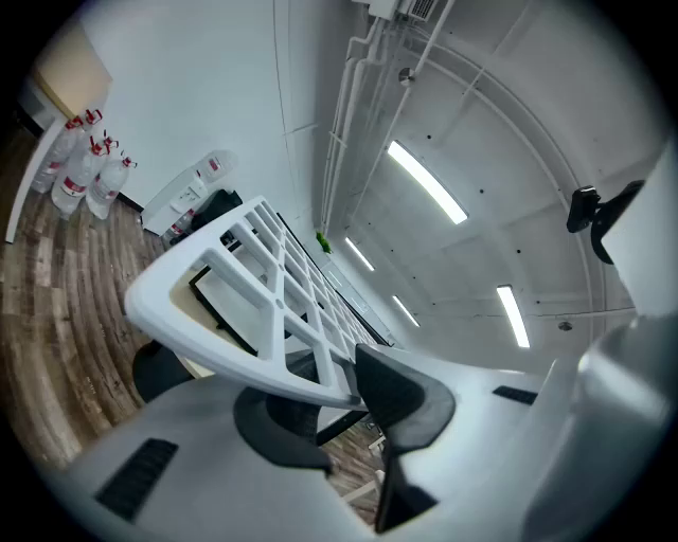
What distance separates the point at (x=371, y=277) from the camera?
568.7 centimetres or so.
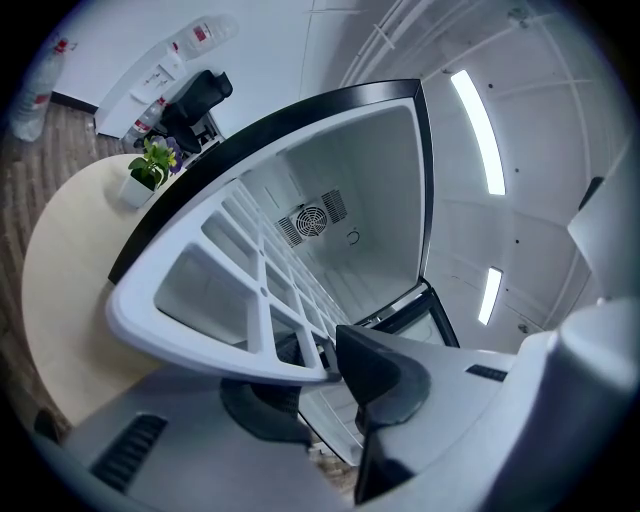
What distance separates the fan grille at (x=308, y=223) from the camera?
37.6 centimetres or so.
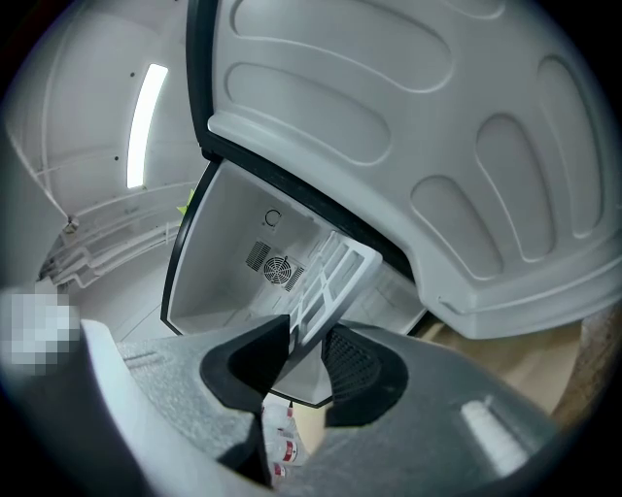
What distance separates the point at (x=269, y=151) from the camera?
10.9 centimetres or so.
